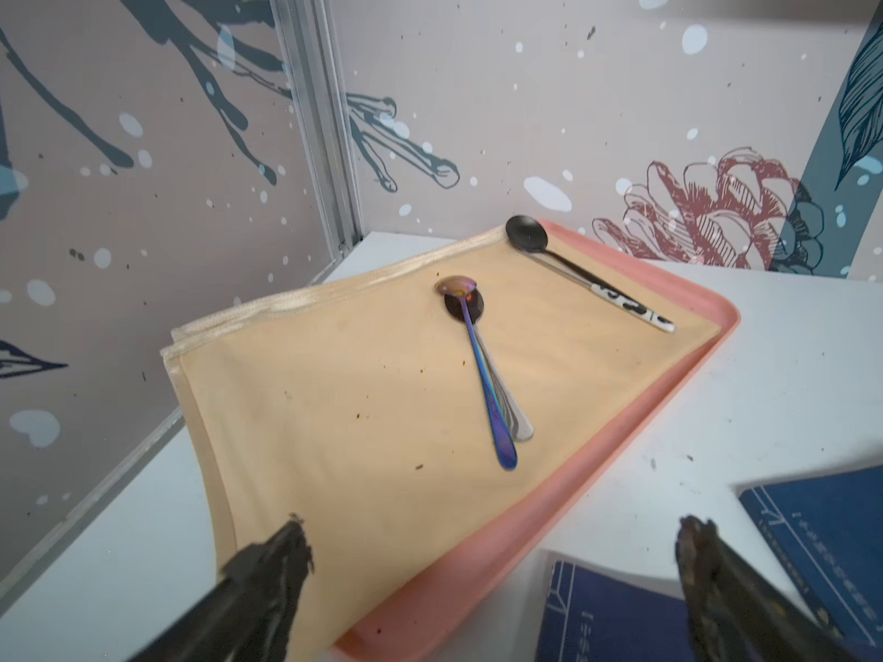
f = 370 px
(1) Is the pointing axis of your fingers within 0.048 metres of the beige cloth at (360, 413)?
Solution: nope
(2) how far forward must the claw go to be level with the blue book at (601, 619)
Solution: 0.030 metres
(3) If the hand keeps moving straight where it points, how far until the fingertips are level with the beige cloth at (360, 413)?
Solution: 0.137 metres
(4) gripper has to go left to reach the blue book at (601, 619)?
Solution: nope
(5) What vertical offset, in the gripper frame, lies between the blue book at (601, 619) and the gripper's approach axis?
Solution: 0.098 metres down
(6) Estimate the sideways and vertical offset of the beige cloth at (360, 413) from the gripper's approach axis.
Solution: 0.086 metres left, 0.075 metres down
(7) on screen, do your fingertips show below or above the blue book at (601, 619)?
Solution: above
